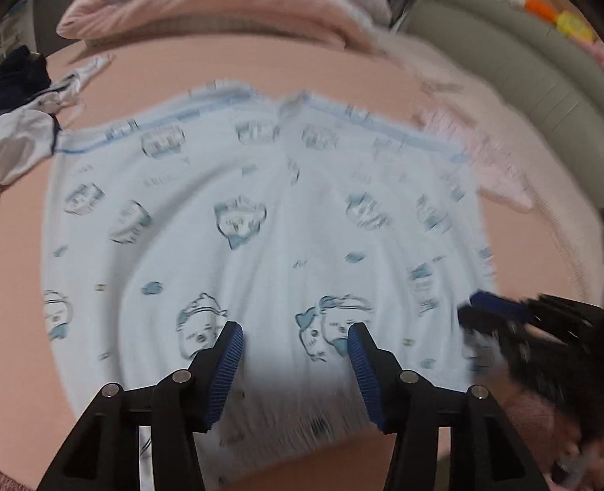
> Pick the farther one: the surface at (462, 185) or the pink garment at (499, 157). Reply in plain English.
I'd go with the pink garment at (499, 157).
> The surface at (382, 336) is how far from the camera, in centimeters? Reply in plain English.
Its depth is about 14.9 cm.
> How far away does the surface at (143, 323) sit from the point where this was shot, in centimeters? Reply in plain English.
Looks like 12.0 cm.
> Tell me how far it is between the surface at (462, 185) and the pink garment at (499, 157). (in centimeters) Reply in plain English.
18.8 cm
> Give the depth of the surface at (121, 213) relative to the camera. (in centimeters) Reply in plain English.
15.2 cm from the camera.
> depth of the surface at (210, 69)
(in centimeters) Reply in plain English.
The camera is 30.1 cm from the surface at (210, 69).
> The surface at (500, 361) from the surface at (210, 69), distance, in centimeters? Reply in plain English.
Best guess: 51.0 cm.
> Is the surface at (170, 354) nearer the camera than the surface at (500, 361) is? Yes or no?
yes
